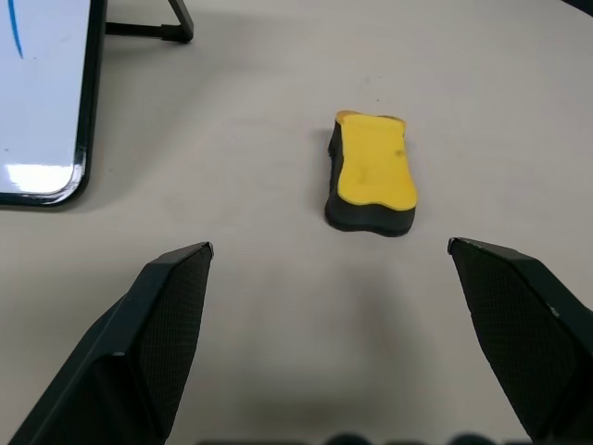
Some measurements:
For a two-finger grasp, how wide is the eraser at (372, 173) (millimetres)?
38 millimetres
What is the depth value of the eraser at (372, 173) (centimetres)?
16.8 centimetres
